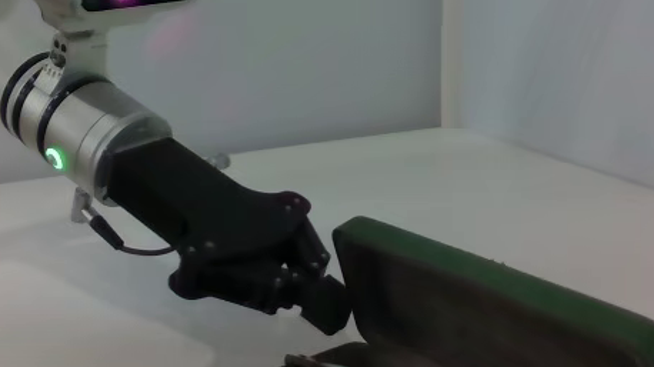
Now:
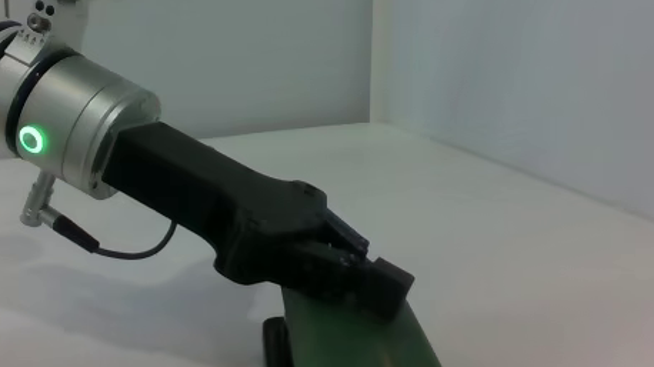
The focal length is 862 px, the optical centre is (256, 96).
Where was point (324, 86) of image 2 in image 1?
[396, 92]
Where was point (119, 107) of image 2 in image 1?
moved
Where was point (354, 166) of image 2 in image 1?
[432, 171]
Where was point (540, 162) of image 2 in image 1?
[625, 162]
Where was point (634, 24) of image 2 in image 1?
out of view
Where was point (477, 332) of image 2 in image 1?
hidden
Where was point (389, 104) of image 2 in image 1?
[462, 109]
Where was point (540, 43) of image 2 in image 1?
[621, 42]
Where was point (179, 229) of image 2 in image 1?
hidden
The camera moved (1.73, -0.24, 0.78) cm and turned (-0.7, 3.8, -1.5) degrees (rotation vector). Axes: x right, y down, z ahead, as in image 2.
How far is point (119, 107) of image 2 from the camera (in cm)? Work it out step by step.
Match in image 1: it moved, so can't triangulate
Depth ≈ 41.2 cm
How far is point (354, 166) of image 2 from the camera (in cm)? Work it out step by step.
Match in image 1: (432, 171)
Lens distortion: small
With the camera's turn undone = (432, 171) rotated by (0.7, -3.8, 1.5) degrees = (371, 163)
Parallax in x = 371 - 354 = 17 px
Pixels from centre = 371 - 256 = 115 px
Depth = (focal length * move right - pixels from centre * move ahead) / parallax = (862 * 1.73 - 115 * 0.78) / 17 = (1491.26 - 89.7) / 17 = 1401.56 / 17 = 82.4 cm
